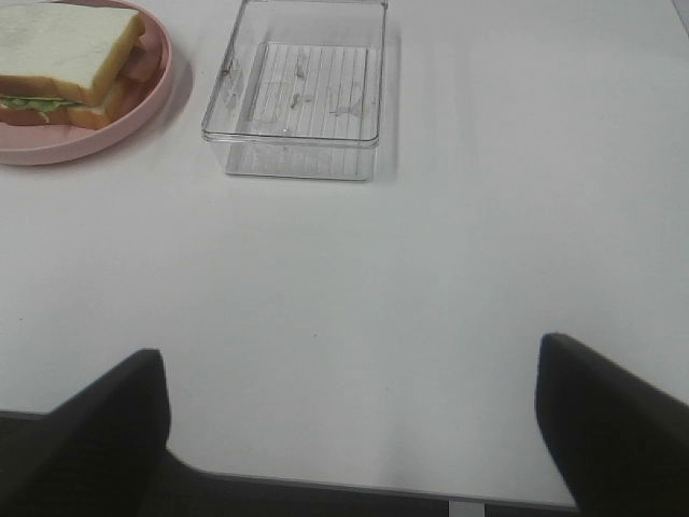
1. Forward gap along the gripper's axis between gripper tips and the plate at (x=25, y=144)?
344 millimeters
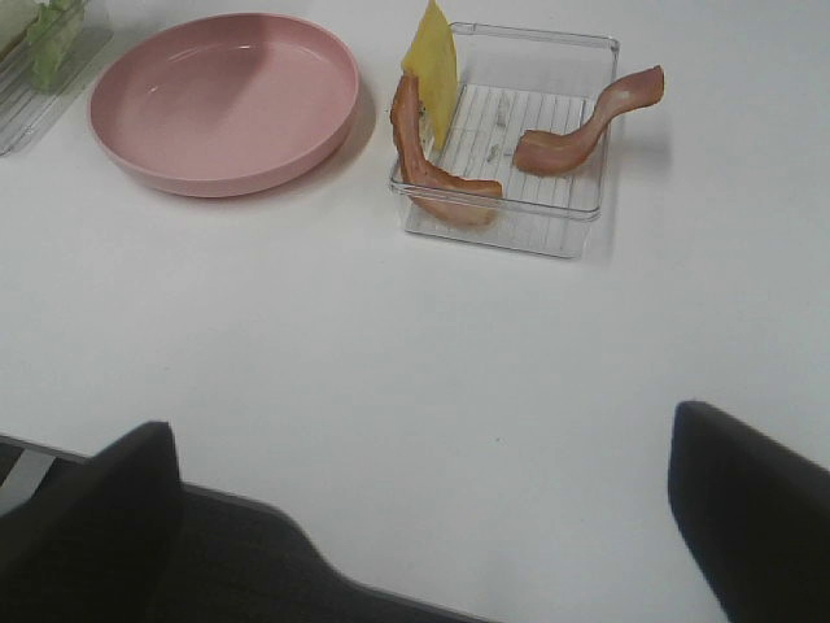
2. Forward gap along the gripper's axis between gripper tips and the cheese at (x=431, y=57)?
377 millimeters
